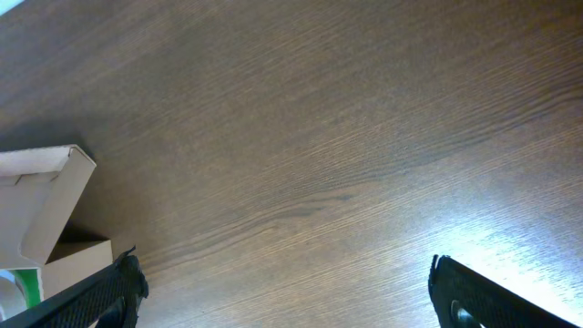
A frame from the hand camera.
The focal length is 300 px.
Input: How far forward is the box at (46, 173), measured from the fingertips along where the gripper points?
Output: 0.265 metres more.
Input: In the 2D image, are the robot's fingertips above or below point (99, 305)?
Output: In the 2D image, the robot's fingertips are above point (99, 305).
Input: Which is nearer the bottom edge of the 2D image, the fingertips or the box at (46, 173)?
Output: The fingertips are closer to the bottom edge than the box at (46, 173).
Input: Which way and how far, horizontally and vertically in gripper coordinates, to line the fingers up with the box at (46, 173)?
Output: Move 0.317 metres to the left and 0.099 metres down.
